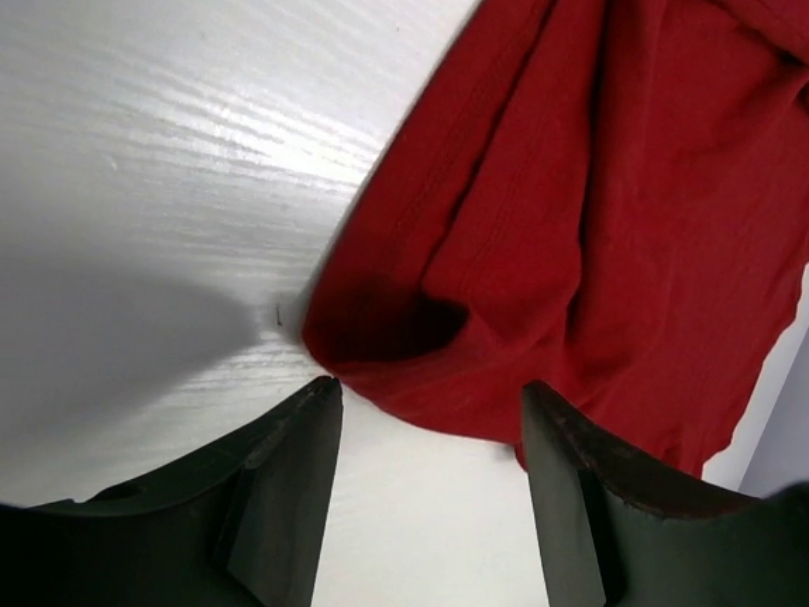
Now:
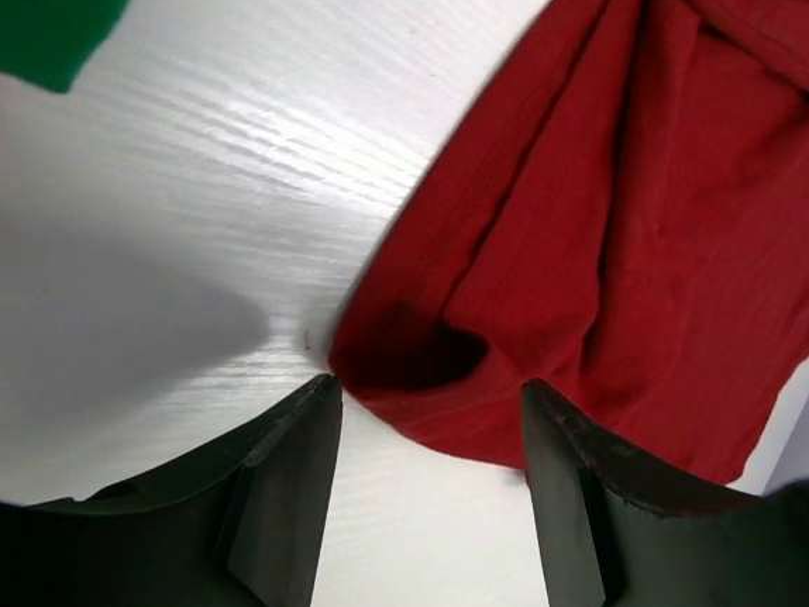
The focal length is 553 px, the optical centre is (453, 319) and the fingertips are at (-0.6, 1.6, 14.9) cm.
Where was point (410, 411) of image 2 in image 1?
[390, 385]
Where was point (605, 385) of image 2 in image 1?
[591, 355]
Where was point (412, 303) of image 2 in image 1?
[387, 273]
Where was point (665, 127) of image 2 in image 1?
[642, 84]
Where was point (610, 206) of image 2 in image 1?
[589, 169]
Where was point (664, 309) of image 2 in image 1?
[647, 275]
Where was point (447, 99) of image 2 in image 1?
[414, 55]
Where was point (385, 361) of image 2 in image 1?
[363, 335]
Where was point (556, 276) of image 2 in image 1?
[536, 243]
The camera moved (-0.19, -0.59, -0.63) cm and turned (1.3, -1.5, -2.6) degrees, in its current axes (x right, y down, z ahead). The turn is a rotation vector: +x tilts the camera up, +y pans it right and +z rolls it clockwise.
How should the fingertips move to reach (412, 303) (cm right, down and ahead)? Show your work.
Match in image 1: (387, 273)
Lens distortion: small
With the camera's turn undone = (387, 273) rotated by (-1.3, 1.5, 2.6) degrees = (404, 283)
Shift in y = 283 − 303 = -20 px
Pixels from centre = 283 − 319 = -36 px
Depth = (focal length × move down − pixels from centre × move ahead) ÷ shift = (553 × (-0.59) − (-36) × (-0.63)) ÷ (-20) = (-326.27 − 22.68) ÷ (-20) = -348.95 ÷ (-20) = 17.4 cm
Right of the camera = (x − centre x) × depth ÷ focal length = (412 − 453) × 17.4 ÷ 553 = -1.3 cm
Down from the camera = (y − centre y) × depth ÷ focal length = (303 − 319) × 17.4 ÷ 553 = -0.5 cm
From the fingertips = (right, down, depth) − fingertips = (-1.3, -0.5, 17.4) − (-0.6, 1.6, 14.9) = (-0.7, -2.1, 2.5) cm
Between the fingers? no
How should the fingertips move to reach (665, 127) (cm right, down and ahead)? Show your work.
Match in image 1: (642, 84)
Lens distortion: small
With the camera's turn undone = (642, 84) rotated by (-1.3, 1.5, 2.6) degrees = (667, 106)
Shift in y = 106 − 127 = -21 px
Pixels from centre = 106 − 319 = -213 px
Depth = (focal length × move down − pixels from centre × move ahead) ÷ shift = (553 × (-0.59) − (-213) × (-0.63)) ÷ (-21) = (-326.27 − 134.19) ÷ (-21) = -460.46 ÷ (-21) = 21.9 cm
Right of the camera = (x − centre x) × depth ÷ focal length = (665 − 453) × 21.9 ÷ 553 = 8.4 cm
Down from the camera = (y − centre y) × depth ÷ focal length = (127 − 319) × 21.9 ÷ 553 = -7.6 cm
From the fingertips = (right, down, depth) − fingertips = (8.4, -7.6, 21.9) − (-0.6, 1.6, 14.9) = (9.0, -9.2, 7.0) cm
Between the fingers? no
